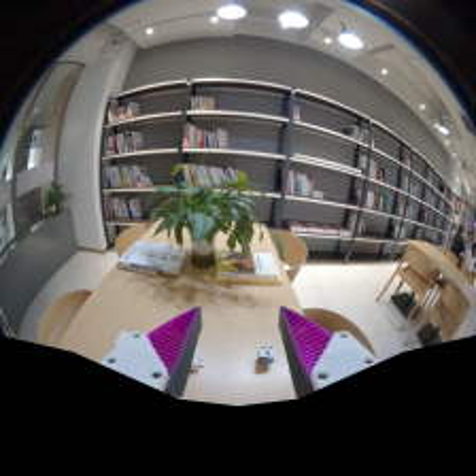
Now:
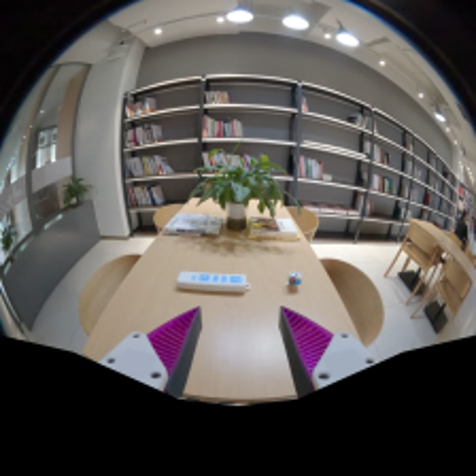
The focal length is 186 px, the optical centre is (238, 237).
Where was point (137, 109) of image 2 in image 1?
[119, 114]
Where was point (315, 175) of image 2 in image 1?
[305, 191]
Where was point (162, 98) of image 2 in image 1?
[146, 103]
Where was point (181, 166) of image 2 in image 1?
[160, 178]
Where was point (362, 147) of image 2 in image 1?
[357, 162]
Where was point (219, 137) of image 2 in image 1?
[202, 147]
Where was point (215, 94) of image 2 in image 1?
[201, 100]
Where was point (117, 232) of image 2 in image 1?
[94, 245]
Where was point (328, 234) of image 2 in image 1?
[316, 255]
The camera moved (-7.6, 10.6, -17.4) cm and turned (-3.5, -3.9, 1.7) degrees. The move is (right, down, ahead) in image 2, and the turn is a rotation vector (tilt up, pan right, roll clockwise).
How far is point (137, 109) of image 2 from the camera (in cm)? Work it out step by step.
Same point in image 1: (119, 114)
Lens distortion: too large to triangulate
Depth ~ 165.6 cm
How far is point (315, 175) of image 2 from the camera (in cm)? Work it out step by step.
Same point in image 1: (305, 191)
Lens distortion: too large to triangulate
Depth ~ 207.6 cm
